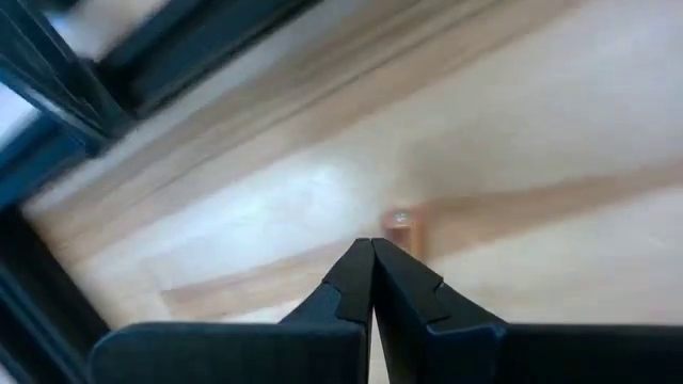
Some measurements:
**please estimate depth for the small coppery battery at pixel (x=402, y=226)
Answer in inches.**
5.0 inches.

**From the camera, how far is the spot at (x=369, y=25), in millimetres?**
106 millimetres.

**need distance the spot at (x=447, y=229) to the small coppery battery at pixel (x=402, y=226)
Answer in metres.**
0.016 metres.

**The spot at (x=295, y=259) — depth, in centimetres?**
14.6 centimetres.

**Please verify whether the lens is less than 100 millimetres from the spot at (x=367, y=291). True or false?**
True.

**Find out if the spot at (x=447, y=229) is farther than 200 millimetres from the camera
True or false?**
False.

